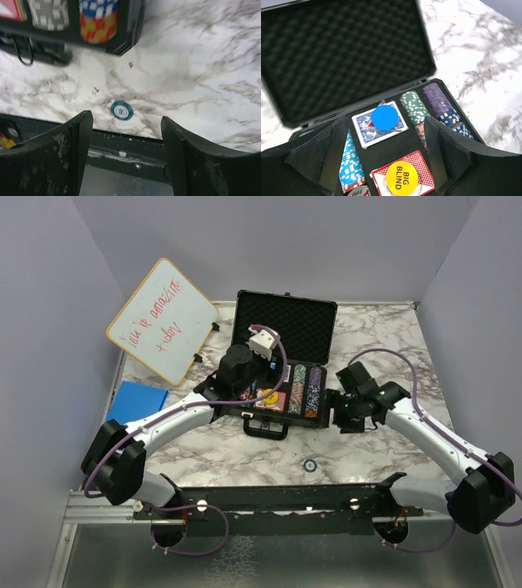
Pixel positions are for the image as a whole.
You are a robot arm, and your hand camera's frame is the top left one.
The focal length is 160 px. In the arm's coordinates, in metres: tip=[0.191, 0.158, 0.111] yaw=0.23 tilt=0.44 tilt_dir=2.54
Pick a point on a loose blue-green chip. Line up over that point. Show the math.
Loose blue-green chip: pixel (121, 110)
Where the gripper would land: (148, 77)
Gap right in the image ≈ -0.046 m
Gap up in the image ≈ -0.065 m
Image right, in the arm's axes = (cos(yaw), sin(yaw)) = (cos(0.23), sin(0.23)) = (0.974, 0.228)
Image up, in the arm's axes = (-sin(yaw), cos(yaw)) = (-0.228, 0.974)
Move = gap right * image right + gap up * image up = -0.046 * (0.974, 0.228) + (-0.065) * (-0.228, 0.974) = (-0.030, -0.074) m
Goal = tip + move = (0.191, 0.158) + (-0.030, -0.074) = (0.161, 0.084) m
Distance to move = sqrt((-0.030)^2 + (-0.074)^2) = 0.080 m
Lined up to begin with (within 0.02 m)? 0.080 >= 0.02, so no
